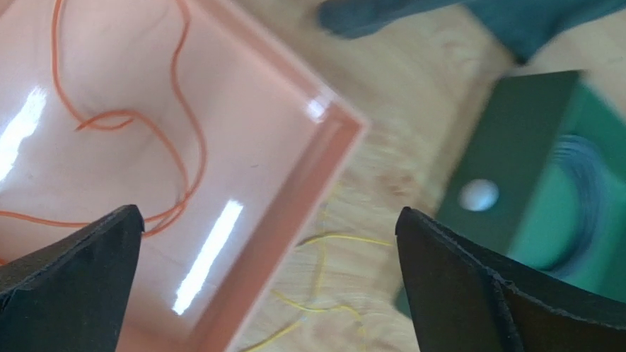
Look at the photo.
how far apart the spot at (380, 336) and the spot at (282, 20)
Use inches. They're about 8.7 in apart.
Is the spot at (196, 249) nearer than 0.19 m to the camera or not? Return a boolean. false
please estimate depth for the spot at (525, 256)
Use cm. I'd say 38.0 cm.
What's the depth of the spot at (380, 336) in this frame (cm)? Depth: 32.7 cm.
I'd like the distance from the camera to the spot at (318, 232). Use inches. Somewhere near 11.6 in.
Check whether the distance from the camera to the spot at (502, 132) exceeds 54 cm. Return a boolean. false
